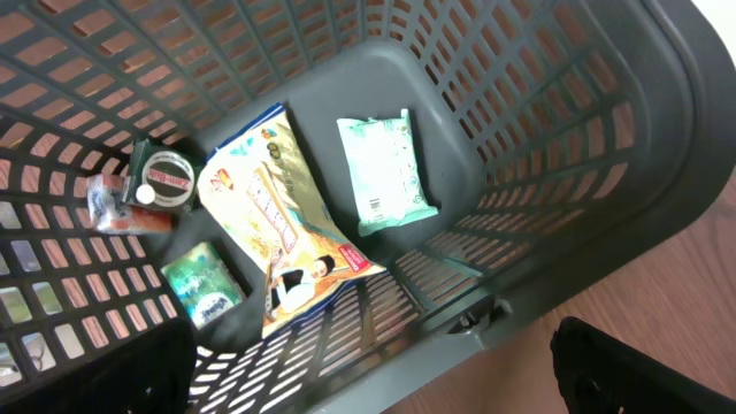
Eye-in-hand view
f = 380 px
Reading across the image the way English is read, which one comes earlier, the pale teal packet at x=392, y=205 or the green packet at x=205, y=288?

the green packet

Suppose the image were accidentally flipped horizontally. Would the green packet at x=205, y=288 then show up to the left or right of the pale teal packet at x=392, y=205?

right

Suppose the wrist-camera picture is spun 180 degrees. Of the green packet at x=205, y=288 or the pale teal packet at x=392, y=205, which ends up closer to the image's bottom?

the pale teal packet

